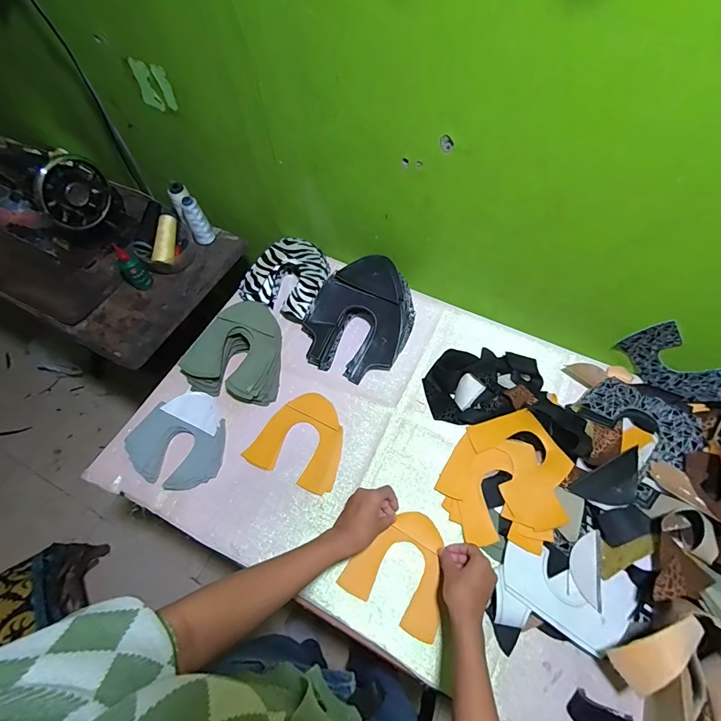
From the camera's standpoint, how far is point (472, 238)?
0.684 metres

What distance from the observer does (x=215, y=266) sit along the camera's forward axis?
912 millimetres

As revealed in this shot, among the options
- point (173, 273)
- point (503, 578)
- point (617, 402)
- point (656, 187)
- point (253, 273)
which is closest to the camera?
point (656, 187)

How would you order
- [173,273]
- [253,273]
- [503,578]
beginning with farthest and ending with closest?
1. [173,273]
2. [253,273]
3. [503,578]

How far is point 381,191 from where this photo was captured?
0.669m

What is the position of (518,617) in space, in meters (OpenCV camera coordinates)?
(0.219, 0.355, 0.534)

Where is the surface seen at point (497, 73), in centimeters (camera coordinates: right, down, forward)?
(16.4, -34.2, 44.8)

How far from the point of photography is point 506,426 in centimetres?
65.5

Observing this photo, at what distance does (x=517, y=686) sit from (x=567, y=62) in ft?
2.579

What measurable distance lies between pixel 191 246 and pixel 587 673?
105.6 centimetres

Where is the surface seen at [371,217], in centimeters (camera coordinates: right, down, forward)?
(2.2, -27.3, 72.6)

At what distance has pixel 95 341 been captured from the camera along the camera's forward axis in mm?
806

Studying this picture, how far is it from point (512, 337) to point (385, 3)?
56.3cm

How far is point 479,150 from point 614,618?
686mm

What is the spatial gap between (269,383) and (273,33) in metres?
0.548

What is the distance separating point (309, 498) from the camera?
64.8 centimetres

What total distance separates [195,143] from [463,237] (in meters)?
0.625

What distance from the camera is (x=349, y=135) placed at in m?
0.613

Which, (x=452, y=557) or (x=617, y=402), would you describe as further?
(x=617, y=402)

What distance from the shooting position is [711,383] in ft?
2.083

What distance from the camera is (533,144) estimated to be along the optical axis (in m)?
0.515

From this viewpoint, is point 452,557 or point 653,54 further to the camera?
point 452,557

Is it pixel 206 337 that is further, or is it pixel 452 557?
pixel 206 337
